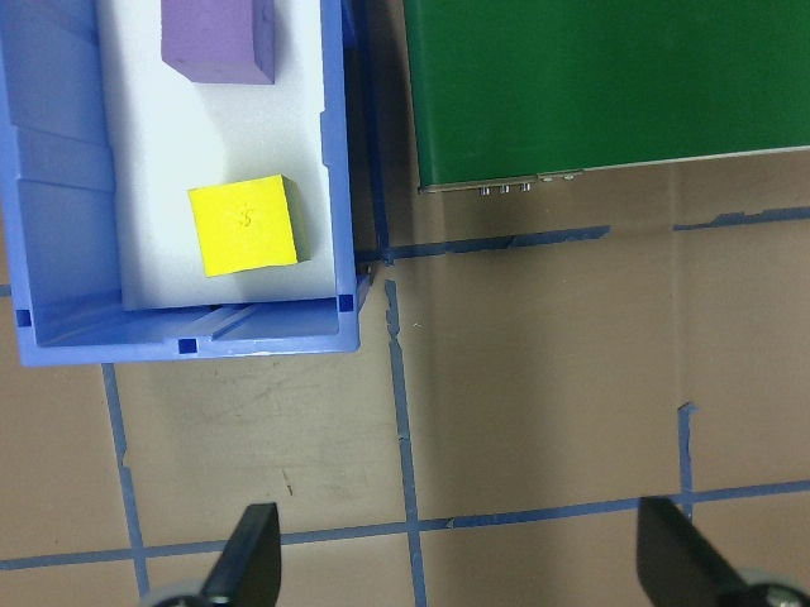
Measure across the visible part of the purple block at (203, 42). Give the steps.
True size ≈ 7.4 cm
Edge pixels: (162, 42), (272, 42)
Size in the image = 272 − 162 = 110 px
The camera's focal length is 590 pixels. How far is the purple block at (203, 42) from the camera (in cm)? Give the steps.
Distance = focal length × true size / size in the image = 590 × 7.4 / 110 = 39.7 cm
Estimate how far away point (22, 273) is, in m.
0.347
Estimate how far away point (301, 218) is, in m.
0.438
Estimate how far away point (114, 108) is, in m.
0.436
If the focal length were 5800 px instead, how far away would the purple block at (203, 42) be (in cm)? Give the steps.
Distance = focal length × true size / size in the image = 5800 × 7.4 / 110 = 390.2 cm
